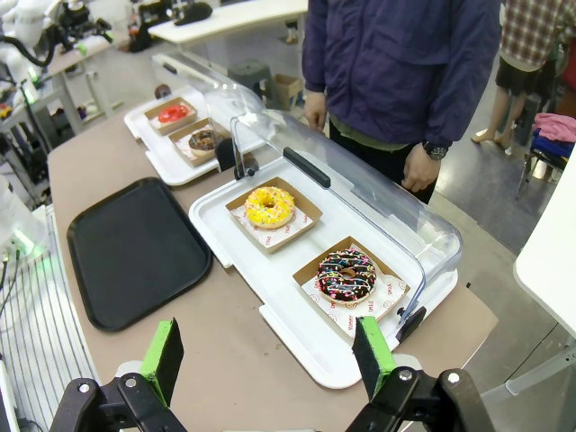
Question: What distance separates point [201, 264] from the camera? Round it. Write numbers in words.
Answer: Fifty-seven centimetres.

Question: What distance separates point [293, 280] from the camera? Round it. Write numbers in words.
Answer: Fifty-three centimetres.

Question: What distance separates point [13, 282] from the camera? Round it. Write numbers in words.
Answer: Sixty-nine centimetres.

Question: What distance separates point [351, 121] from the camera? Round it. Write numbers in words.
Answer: Seventy-eight centimetres.

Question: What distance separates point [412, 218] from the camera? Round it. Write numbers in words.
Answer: Forty centimetres.

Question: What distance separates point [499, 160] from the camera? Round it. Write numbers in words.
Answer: One hundred ninety-eight centimetres.

